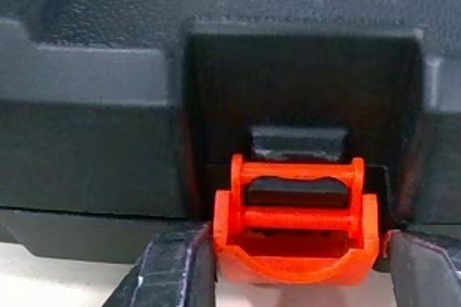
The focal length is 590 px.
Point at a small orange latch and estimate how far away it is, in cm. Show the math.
Pixel: (294, 222)
Edge pixels: (214, 217), (379, 223)
Apparent span = √((379 − 214)² + (223 − 217)²) = 165 px
Physical span ≈ 2.7 cm
Depth = focal length × physical span ÷ apparent span = 590 × 2.7 ÷ 165 = 9.7 cm
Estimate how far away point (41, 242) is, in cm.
11.8
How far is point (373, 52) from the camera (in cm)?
8.5
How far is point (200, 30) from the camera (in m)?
0.08
